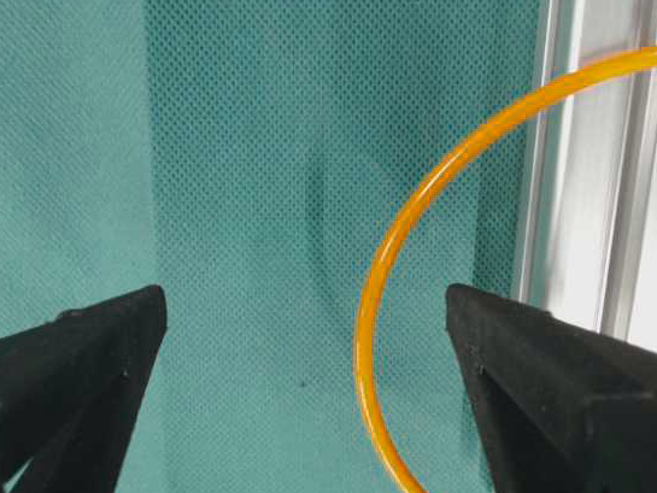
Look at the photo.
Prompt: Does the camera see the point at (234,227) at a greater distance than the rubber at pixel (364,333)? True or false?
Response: True.

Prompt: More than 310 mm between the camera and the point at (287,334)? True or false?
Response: False.

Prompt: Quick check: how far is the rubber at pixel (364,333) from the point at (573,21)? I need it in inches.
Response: 3.0 in.

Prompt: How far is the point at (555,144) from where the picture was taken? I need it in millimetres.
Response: 166 mm.

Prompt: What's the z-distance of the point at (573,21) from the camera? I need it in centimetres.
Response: 15.7 cm.

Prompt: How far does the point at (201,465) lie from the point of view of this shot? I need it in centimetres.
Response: 22.8 cm.

